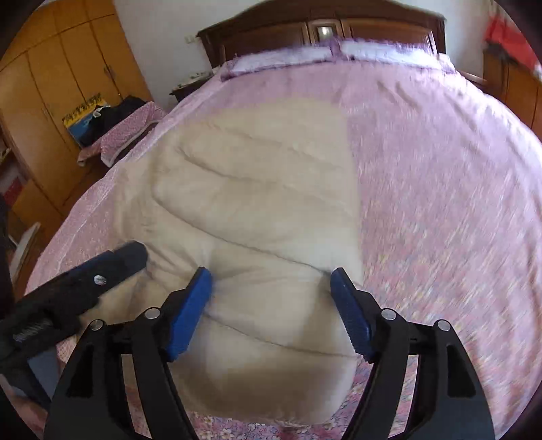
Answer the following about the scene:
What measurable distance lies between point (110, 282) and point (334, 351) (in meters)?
0.134

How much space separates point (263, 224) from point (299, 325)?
0.068 meters

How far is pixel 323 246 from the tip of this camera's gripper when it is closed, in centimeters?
3.9

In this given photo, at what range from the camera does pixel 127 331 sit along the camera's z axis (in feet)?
0.198

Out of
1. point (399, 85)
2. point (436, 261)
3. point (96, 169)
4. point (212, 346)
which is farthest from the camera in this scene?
point (96, 169)

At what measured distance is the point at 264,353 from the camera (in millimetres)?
101

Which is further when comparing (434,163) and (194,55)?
(194,55)

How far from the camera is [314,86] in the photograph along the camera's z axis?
0.536 metres

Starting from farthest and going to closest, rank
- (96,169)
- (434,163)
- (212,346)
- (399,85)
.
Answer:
(96,169)
(399,85)
(434,163)
(212,346)

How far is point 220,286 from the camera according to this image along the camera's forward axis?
124 millimetres

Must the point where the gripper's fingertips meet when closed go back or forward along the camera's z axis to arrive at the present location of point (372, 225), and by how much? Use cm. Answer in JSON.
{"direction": "forward", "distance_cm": 4.8}

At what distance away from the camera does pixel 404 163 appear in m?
0.230

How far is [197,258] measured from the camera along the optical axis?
13.3cm

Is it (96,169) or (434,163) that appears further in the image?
(96,169)

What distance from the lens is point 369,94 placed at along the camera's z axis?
0.427 meters

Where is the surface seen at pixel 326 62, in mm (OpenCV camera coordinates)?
(301, -831, 831)

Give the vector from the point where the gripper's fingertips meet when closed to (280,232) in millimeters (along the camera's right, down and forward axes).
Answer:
(7, -30, 5)

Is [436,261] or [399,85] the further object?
[399,85]

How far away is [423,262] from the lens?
139mm

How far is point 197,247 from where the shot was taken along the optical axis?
0.137 m

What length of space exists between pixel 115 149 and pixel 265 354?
154.9 centimetres

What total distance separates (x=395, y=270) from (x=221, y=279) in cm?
13.2

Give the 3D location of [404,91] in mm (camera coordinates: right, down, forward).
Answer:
(387, -370, 416)

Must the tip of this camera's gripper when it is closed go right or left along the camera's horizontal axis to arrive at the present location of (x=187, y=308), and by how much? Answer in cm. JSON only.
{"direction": "left", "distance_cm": 3.7}

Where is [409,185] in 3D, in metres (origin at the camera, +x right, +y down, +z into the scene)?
(0.165, -0.043, 0.204)

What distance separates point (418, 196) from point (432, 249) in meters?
0.073

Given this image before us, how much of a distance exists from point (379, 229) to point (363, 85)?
1.841 feet
